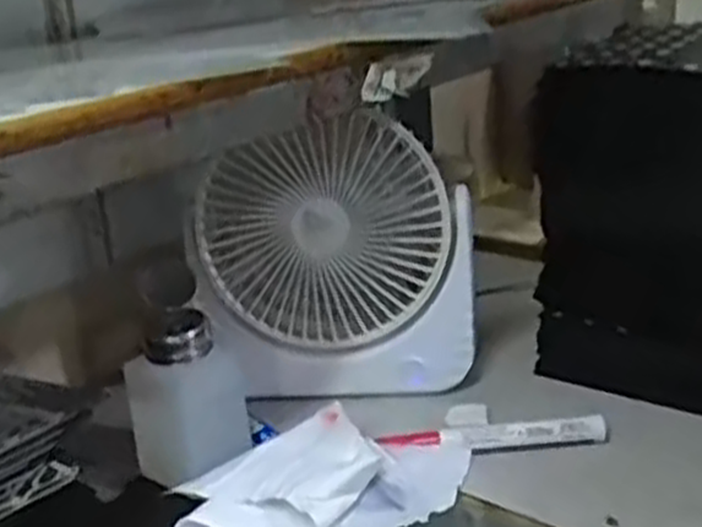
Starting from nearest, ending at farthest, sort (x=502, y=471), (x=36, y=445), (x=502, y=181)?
(x=36, y=445) < (x=502, y=471) < (x=502, y=181)

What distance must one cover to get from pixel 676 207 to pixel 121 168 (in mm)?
367

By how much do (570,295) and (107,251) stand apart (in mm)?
355

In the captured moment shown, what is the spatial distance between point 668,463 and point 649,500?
0.042 m

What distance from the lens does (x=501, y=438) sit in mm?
578

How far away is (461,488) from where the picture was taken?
1.791ft

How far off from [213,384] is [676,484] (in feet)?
0.889

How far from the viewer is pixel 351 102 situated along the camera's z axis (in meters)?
0.491

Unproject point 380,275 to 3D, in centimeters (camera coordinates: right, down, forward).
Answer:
(2.0, 0.8, 63.0)

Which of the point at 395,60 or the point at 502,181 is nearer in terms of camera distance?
the point at 395,60

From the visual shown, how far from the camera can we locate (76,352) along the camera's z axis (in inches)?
29.53

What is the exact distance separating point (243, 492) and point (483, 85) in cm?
61.7

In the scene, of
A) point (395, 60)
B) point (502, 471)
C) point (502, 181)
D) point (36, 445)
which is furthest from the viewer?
point (502, 181)

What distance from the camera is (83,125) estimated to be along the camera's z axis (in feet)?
1.179

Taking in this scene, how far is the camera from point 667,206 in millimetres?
600

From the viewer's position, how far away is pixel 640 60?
599 millimetres

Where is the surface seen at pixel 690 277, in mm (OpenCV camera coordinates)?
(219, 9, 609)

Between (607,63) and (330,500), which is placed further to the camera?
(607,63)

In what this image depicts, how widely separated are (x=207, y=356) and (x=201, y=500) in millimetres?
83

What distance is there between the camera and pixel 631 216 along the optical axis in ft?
2.020

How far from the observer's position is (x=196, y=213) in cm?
62.5

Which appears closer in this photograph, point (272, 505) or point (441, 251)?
point (272, 505)

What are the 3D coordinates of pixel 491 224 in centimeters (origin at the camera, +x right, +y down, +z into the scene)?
(15.1, -4.1, 100.8)
